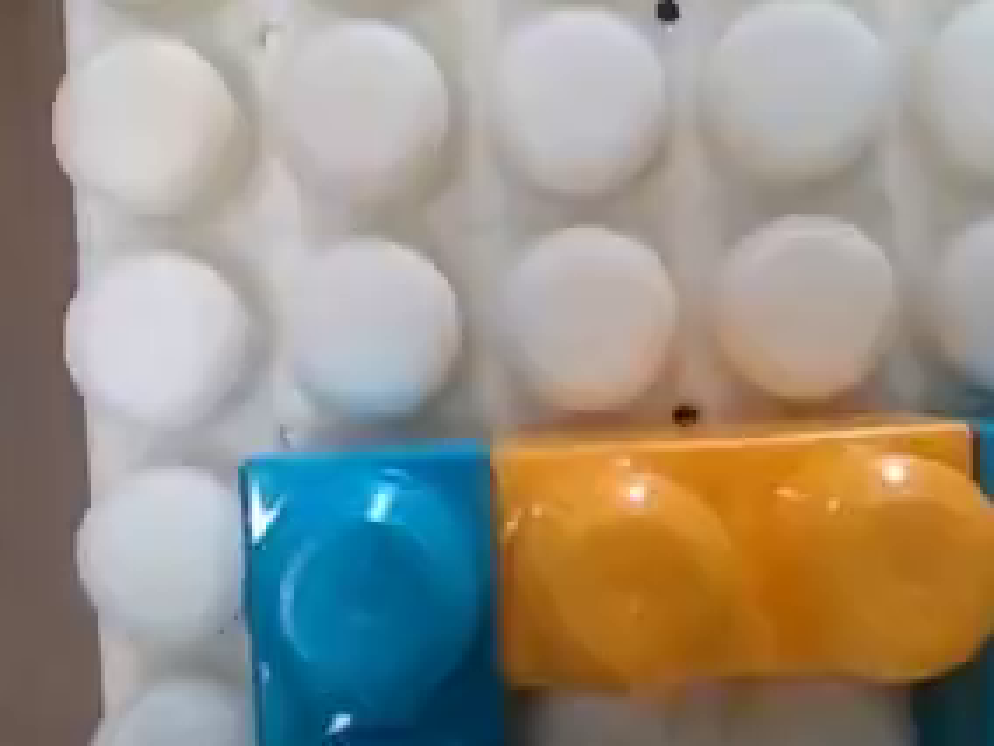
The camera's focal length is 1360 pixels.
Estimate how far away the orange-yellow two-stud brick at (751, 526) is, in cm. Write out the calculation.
Actual span ≈ 3.0 cm
Edges: (748, 434), (757, 676)
Apparent span = sqrt((757 - 748)^2 + (676 - 434)^2) = 242 px
Depth = focal length * actual span / apparent span = 1360 * 3.0 / 242 = 16.9 cm
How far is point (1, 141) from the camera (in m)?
0.235
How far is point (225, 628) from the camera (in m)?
0.200
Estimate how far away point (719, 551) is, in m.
0.160
